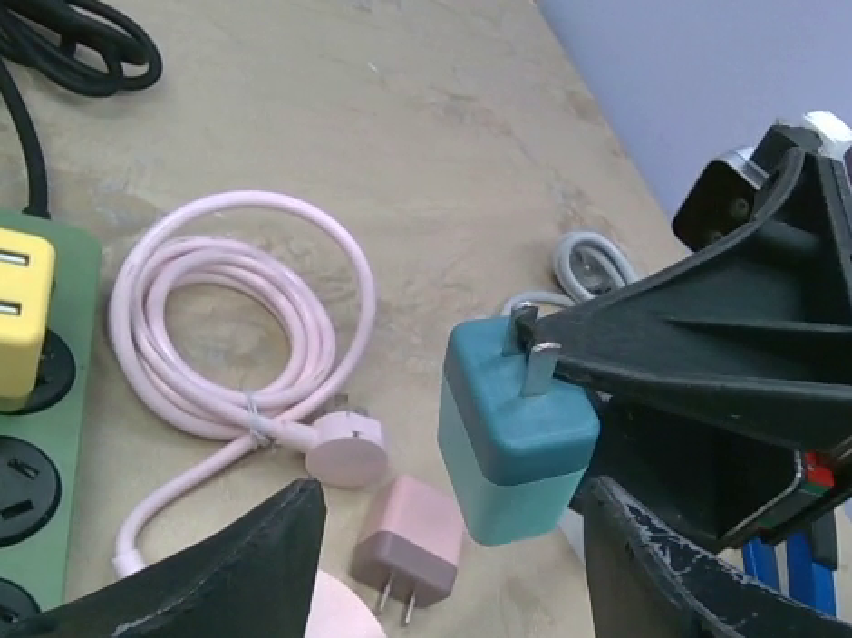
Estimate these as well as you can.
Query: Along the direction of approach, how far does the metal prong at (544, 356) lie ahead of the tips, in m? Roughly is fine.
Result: The metal prong at (544, 356) is 0.03 m ahead.
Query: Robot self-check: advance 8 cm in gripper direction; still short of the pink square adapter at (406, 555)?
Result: No.
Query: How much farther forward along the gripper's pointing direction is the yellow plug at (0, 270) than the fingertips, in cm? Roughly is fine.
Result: Close to 8 cm.
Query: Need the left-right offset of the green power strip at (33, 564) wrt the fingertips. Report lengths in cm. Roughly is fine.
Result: I'd say 13 cm left.
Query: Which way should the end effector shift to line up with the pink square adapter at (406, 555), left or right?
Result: Should be left.
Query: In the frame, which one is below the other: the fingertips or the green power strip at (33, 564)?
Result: In the frame, the green power strip at (33, 564) is below the fingertips.
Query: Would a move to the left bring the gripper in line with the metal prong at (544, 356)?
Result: No.
